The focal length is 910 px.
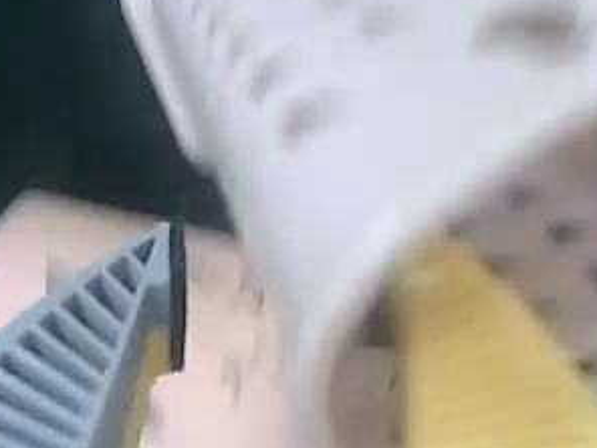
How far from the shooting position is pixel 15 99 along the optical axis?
0.24m

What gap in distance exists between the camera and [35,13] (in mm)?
235

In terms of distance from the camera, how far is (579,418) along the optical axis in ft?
0.32

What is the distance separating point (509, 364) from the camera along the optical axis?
4.23 inches

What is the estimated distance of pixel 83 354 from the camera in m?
0.11

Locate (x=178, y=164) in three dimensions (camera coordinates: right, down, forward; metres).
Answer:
(-0.032, -0.016, 0.244)

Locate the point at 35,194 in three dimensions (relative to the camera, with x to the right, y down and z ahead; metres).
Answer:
(-0.069, -0.008, 0.238)

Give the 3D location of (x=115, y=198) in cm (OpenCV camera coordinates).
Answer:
(-4.8, -0.7, 24.1)

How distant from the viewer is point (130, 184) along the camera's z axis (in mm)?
242

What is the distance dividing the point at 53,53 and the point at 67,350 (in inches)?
5.74

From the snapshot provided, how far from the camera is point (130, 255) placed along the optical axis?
126 millimetres

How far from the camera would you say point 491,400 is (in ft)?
0.33

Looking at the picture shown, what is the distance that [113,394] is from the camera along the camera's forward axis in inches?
4.07
